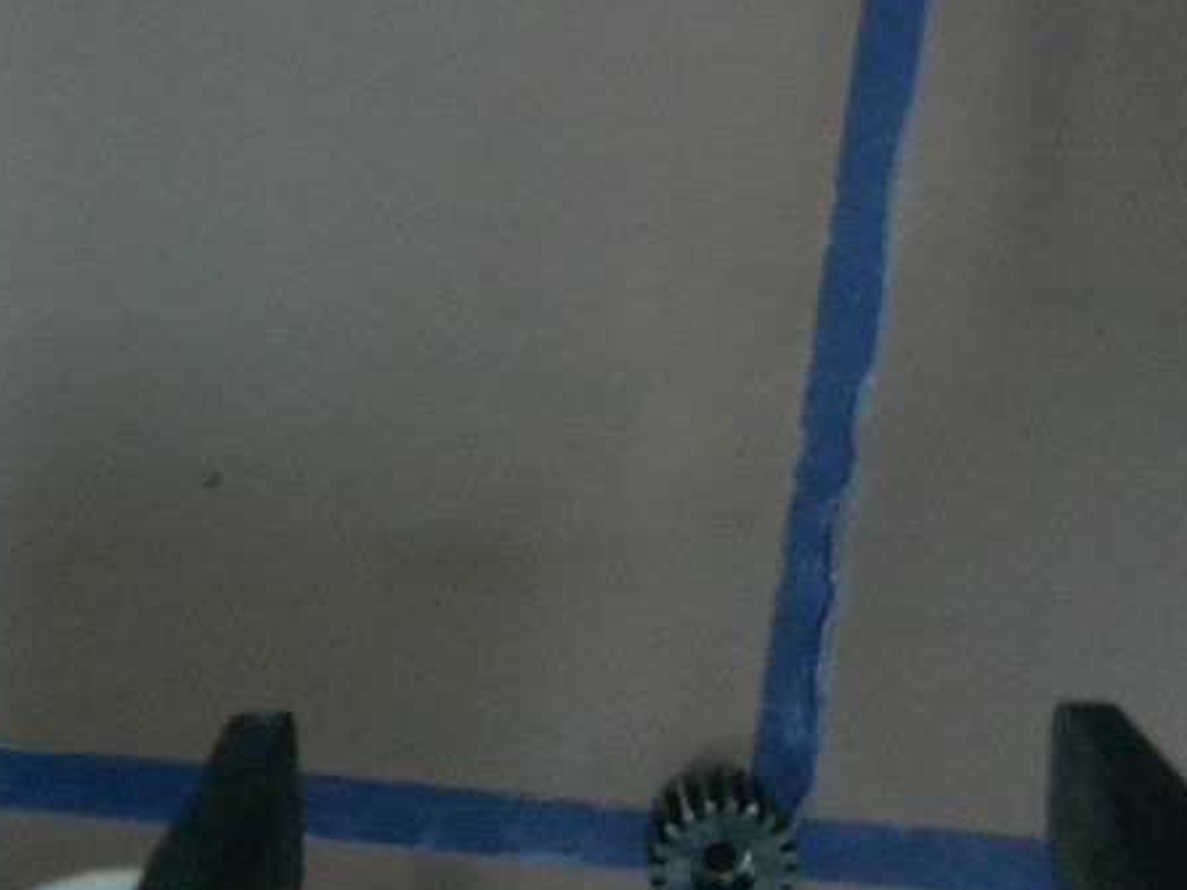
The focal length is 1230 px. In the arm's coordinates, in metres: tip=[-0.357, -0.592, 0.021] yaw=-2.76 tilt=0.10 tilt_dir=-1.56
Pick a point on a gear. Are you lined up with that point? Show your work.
Gear: pixel (718, 843)
Spot straight below the gripper: (646, 662)
Gap right in the image ≈ 0.010 m
Gap up in the image ≈ -0.027 m
Image right, in the arm's axes = (cos(yaw), sin(yaw)) = (cos(-2.76), sin(-2.76)) = (-0.928, -0.372)
Image up, in the arm's axes = (-sin(yaw), cos(yaw)) = (0.372, -0.928)
Move = gap right × image right + gap up × image up = 0.010 × (-0.928, -0.372) + (-0.027) × (0.372, -0.928) = (-0.019, 0.021) m
Target = tip + move = (-0.357, -0.592) + (-0.019, 0.021) = (-0.376, -0.571) m
Distance to move = √((-0.019)² + 0.021²) = 0.028 m
Lined up (within 0.02 m)? 0.028 ≥ 0.02, so no
